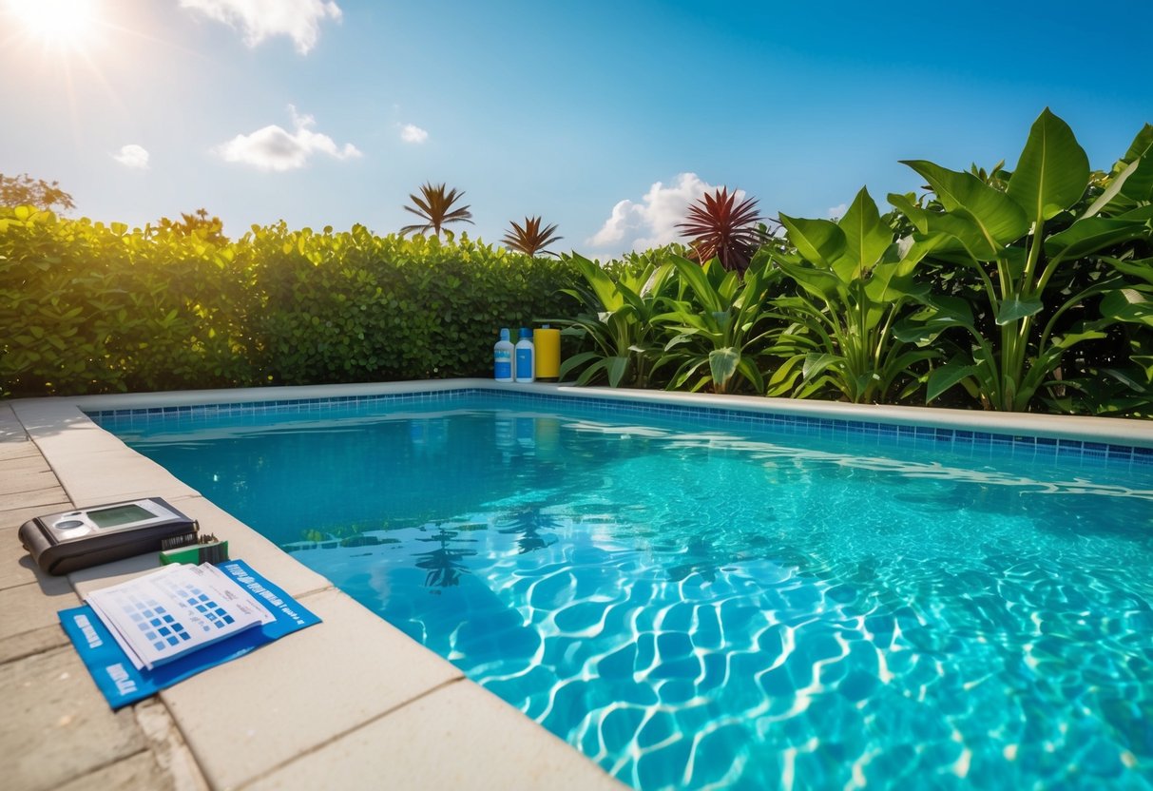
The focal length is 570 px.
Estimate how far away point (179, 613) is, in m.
1.085
